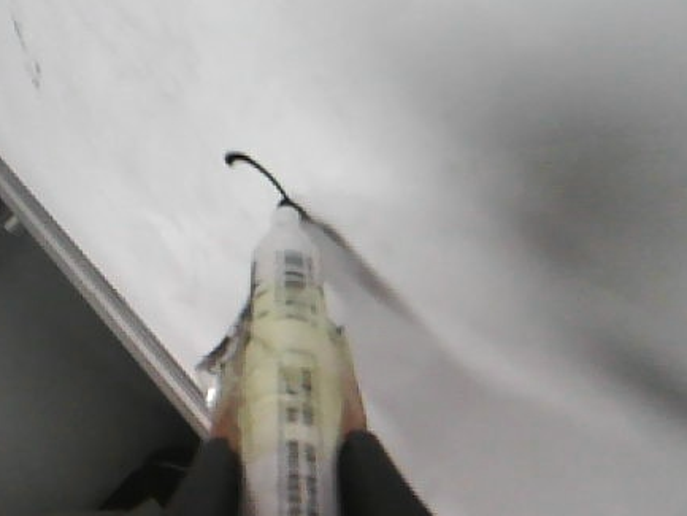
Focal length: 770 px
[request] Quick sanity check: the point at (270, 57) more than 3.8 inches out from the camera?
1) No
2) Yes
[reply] 2
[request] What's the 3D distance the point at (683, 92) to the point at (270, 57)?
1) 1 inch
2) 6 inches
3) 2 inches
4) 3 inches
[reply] 4
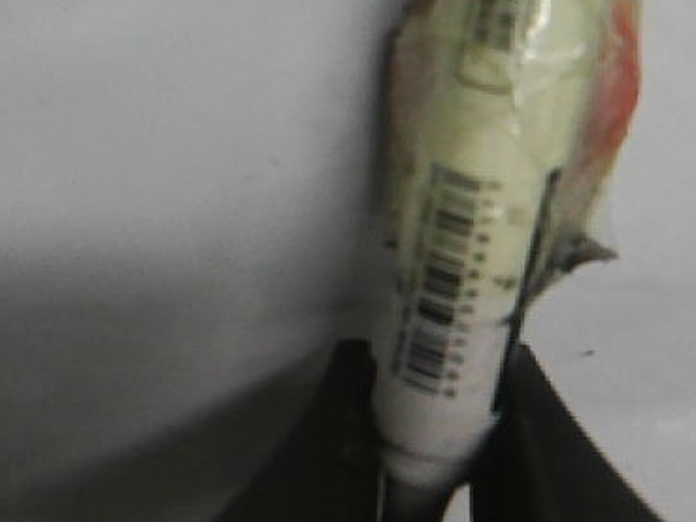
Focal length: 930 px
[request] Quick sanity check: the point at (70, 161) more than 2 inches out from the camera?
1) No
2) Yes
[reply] 2
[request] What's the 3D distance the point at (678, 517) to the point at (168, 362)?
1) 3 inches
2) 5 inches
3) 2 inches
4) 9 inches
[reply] 1
